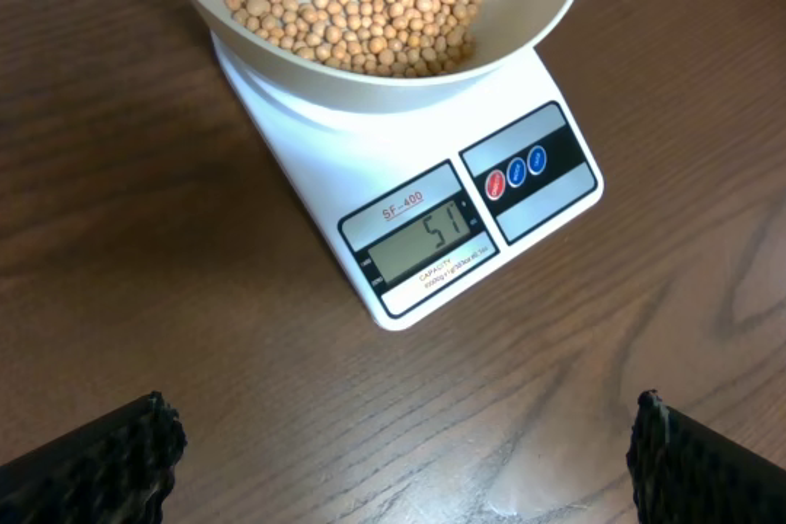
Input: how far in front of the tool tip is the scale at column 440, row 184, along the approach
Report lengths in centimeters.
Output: Around 16.1 cm.
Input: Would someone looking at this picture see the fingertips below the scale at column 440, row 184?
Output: Yes.
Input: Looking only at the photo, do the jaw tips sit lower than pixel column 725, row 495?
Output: No.
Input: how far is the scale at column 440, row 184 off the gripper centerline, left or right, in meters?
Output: Right 0.016 m.
